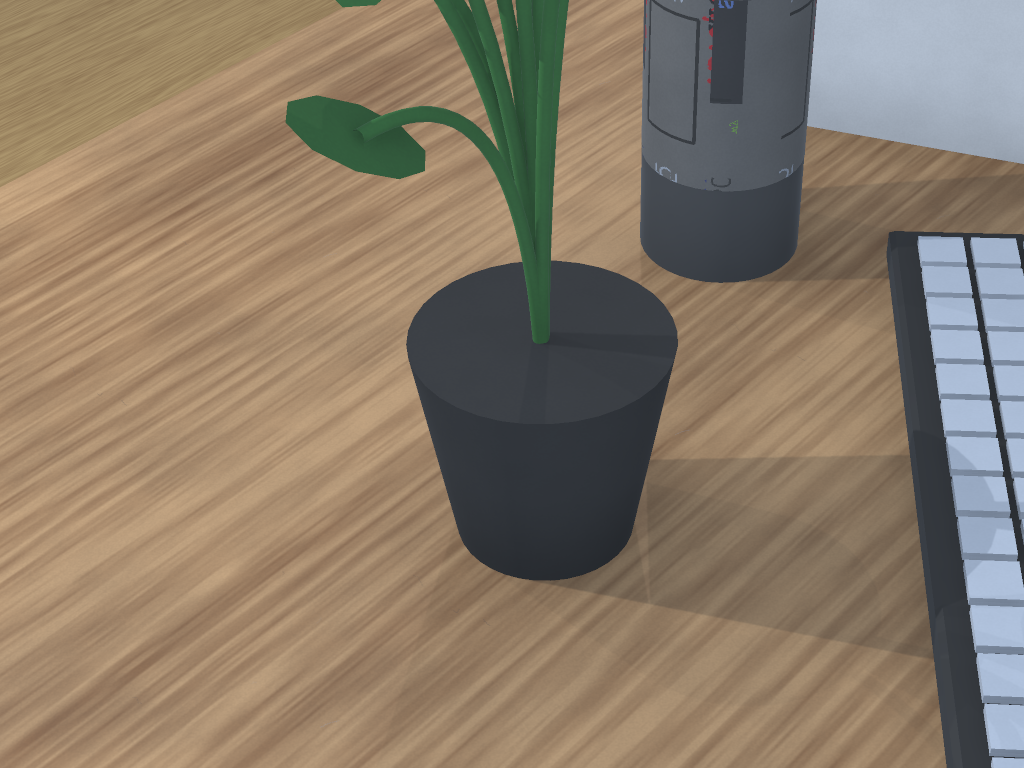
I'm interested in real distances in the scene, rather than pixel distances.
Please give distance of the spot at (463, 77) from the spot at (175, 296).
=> About 0.190 m, straight-line.
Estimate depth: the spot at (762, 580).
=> It's about 0.592 m away.
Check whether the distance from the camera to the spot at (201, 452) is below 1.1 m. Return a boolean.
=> True
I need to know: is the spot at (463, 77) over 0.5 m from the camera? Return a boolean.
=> True
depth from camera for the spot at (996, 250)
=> I'd estimate 0.698 m.
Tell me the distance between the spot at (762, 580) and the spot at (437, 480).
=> It comes to 0.113 m.
